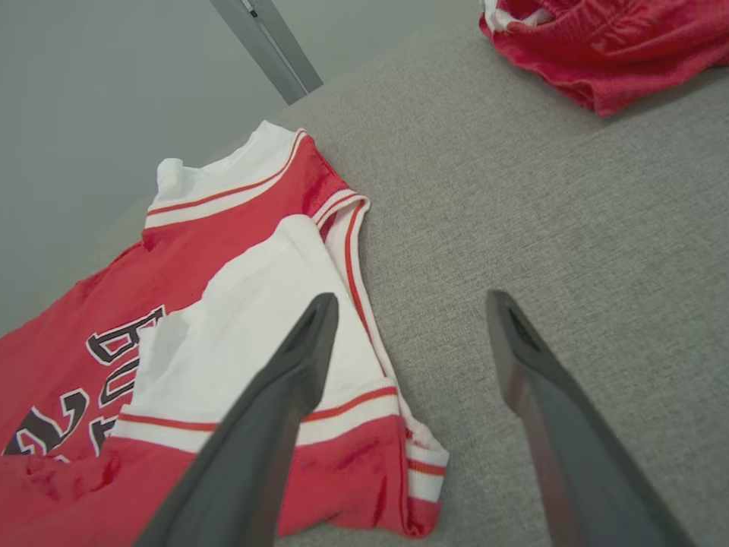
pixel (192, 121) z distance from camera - 67.6 cm
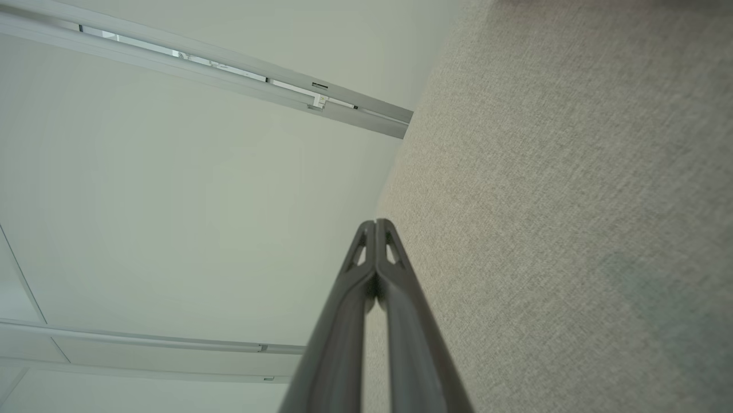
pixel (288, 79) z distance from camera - 61.9 cm
